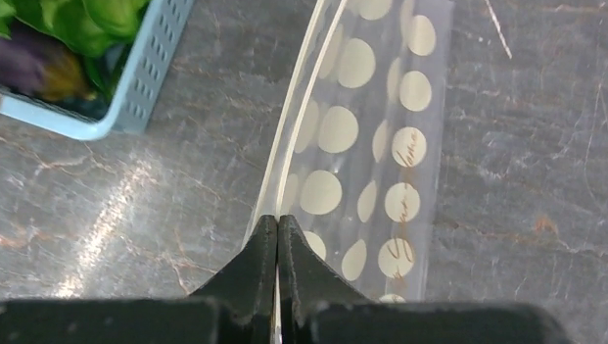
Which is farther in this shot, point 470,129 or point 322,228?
point 470,129

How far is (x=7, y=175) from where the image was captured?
309mm

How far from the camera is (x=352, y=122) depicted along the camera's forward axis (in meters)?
0.313

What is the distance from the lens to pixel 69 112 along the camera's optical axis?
288 mm

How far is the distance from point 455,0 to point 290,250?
0.306 m

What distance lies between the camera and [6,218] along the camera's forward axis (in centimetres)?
30.8

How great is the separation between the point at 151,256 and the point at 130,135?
3.67 inches

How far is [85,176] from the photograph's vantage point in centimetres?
31.3

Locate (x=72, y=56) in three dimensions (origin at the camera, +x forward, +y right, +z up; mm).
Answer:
(277, -156, 78)

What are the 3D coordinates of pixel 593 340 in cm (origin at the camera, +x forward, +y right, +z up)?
(33.8, 22.5, -13.1)

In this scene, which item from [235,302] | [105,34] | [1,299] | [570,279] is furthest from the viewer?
[570,279]

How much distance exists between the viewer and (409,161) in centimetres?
33.0

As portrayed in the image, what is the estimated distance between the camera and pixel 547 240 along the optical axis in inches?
13.31

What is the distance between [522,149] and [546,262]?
3.54 inches

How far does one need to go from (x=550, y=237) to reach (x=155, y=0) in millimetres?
331

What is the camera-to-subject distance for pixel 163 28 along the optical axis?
26.4 cm

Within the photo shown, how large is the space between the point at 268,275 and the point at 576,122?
341mm

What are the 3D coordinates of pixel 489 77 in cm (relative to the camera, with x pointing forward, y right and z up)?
(34.0, 14.5, 7.4)

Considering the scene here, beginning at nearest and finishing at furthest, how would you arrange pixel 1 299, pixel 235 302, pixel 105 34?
pixel 235 302
pixel 105 34
pixel 1 299

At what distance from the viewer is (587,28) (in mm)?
348

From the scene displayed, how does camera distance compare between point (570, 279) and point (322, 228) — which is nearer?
point (322, 228)

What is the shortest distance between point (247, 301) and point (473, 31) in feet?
1.081
